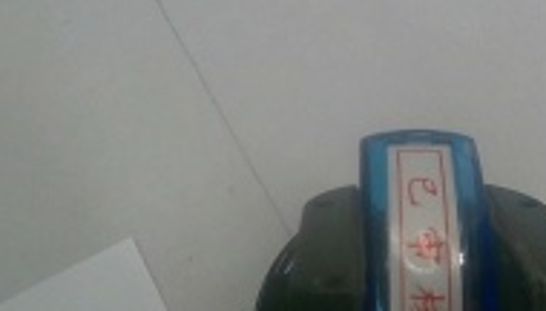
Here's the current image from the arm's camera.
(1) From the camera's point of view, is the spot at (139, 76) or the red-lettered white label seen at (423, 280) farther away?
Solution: the spot at (139, 76)
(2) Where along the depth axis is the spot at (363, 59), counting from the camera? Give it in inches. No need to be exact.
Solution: 7 in
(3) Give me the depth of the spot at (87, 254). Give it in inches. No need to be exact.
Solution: 7 in
